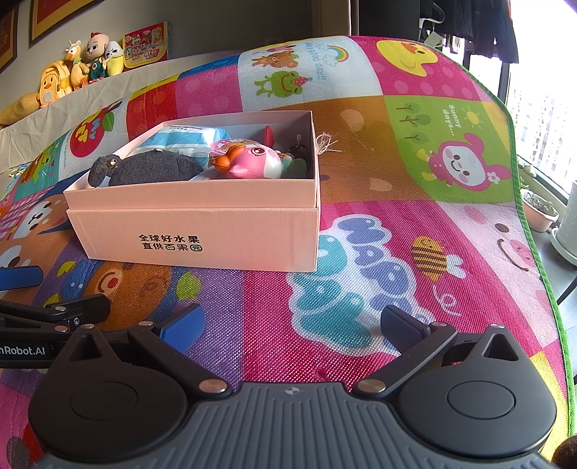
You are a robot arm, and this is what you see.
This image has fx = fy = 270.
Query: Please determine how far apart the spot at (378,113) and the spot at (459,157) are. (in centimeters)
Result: ~13.2cm.
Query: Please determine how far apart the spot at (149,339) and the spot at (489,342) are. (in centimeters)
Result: ~10.6cm.
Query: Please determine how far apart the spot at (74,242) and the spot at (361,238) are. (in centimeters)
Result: ~28.1cm.
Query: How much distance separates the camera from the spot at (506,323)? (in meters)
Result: ~0.139m.
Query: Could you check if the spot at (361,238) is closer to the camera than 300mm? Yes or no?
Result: Yes.
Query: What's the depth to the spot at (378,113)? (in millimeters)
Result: ~330mm.
